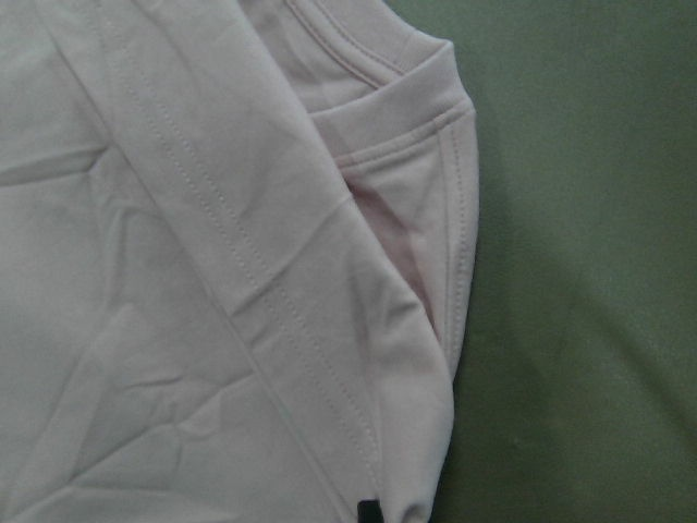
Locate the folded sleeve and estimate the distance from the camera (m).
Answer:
(436,218), 0.161 m

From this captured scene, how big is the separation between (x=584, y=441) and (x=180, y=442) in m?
0.129

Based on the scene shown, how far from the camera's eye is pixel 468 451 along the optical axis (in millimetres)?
158

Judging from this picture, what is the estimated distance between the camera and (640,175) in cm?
15.7

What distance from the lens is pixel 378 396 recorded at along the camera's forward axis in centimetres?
15.6

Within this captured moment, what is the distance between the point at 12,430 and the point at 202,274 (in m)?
0.085

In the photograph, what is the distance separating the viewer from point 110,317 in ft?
0.556

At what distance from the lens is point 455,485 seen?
6.23 inches

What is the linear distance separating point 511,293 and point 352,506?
8.3 cm

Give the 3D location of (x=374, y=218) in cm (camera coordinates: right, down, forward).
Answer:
(0.8, -1.3, 16.4)

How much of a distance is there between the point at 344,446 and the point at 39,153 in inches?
5.64

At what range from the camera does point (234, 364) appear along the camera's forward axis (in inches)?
6.50

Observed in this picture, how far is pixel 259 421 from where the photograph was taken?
0.164 m

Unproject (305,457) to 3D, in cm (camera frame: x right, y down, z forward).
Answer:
(-1.4, 6.3, 16.2)

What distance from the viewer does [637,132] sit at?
158 millimetres
